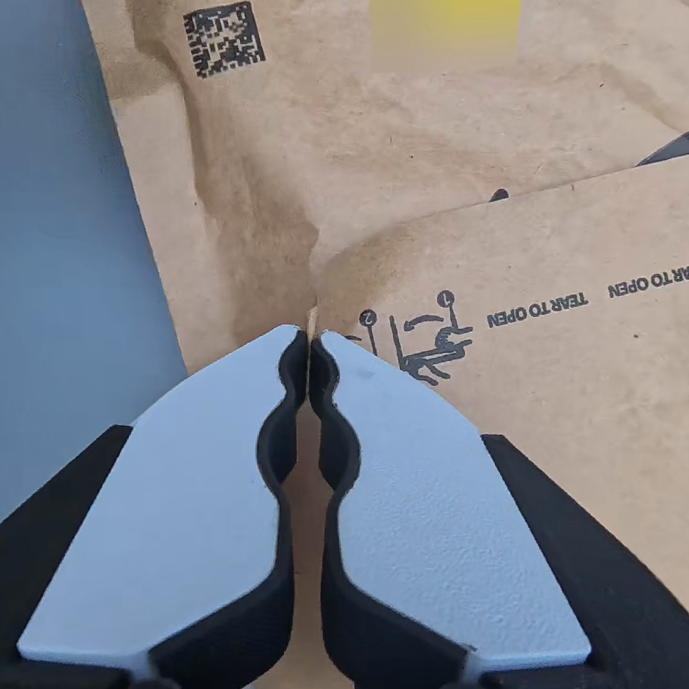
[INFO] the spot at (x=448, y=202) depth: 18 cm
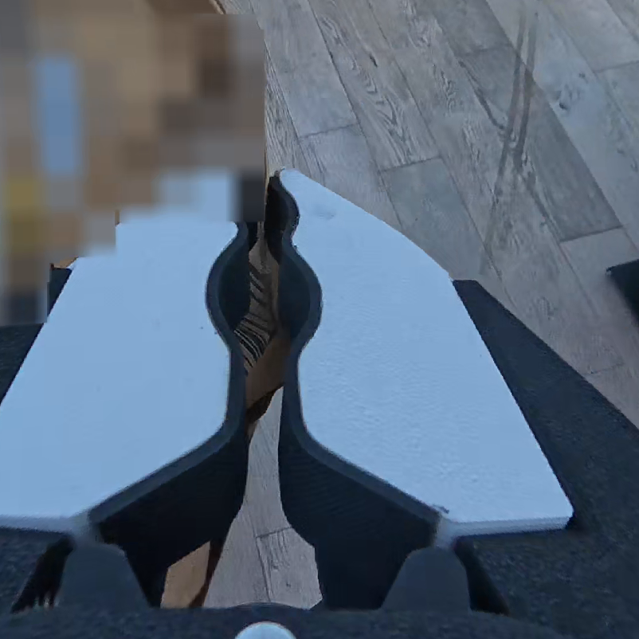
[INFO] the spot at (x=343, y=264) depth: 10 cm
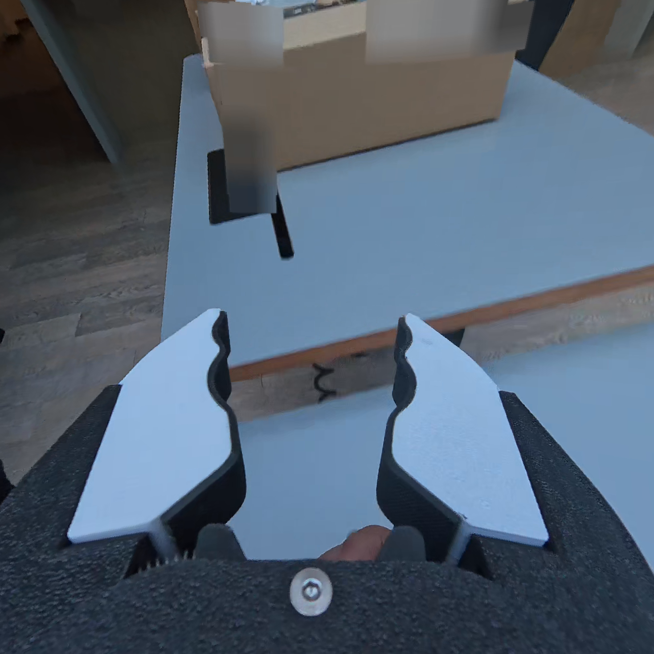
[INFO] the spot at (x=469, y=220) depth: 50 cm
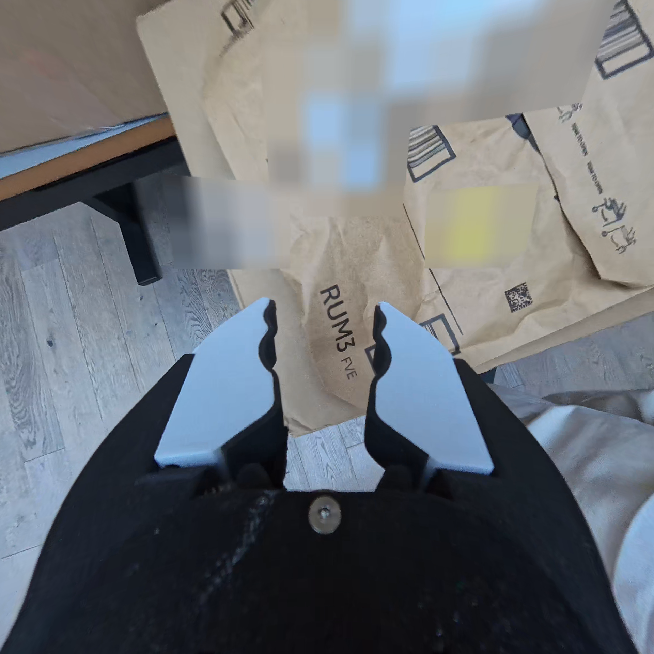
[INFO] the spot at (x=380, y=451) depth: 7 cm
